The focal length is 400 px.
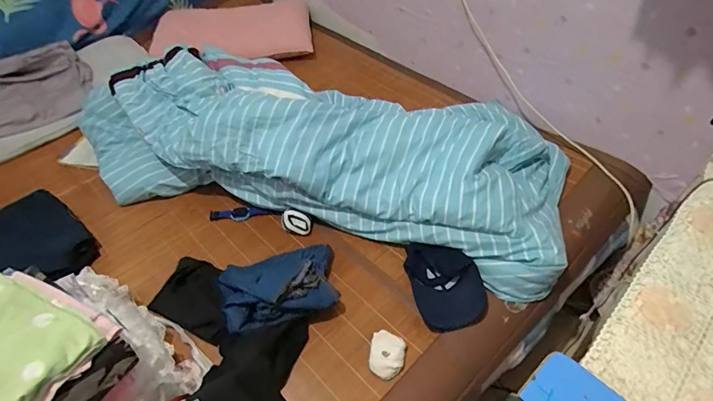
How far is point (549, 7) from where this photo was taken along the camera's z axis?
1.10 metres

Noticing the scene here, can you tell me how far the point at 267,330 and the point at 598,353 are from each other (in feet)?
2.02

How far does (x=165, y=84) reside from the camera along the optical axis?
1177mm

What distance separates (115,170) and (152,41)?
2.907 feet

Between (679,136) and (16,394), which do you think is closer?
(16,394)

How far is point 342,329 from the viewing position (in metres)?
0.94

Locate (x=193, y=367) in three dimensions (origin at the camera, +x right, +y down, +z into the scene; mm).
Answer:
(-360, 369, 893)

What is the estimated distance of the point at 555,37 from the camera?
3.744 ft

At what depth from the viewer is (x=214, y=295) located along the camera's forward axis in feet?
3.27

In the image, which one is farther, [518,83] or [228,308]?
[518,83]

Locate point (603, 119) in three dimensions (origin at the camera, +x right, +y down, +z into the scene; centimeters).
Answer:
(71.7, -23.7, 117.3)

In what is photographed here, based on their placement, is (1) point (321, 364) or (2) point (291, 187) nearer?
(1) point (321, 364)

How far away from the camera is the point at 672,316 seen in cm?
58.0

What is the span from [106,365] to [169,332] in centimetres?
27.1

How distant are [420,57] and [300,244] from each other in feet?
3.17

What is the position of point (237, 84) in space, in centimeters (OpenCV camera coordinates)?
(-35.9, -35.3, 122.3)

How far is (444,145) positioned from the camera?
1.06 m

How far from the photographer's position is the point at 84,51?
5.739 ft

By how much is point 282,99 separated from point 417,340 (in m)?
0.68

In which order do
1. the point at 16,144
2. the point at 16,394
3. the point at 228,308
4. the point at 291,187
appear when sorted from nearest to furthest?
the point at 16,394
the point at 228,308
the point at 291,187
the point at 16,144

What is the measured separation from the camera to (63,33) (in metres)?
1.87

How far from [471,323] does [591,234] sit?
17.14 inches

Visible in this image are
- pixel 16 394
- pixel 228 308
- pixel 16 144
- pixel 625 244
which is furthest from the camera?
pixel 16 144
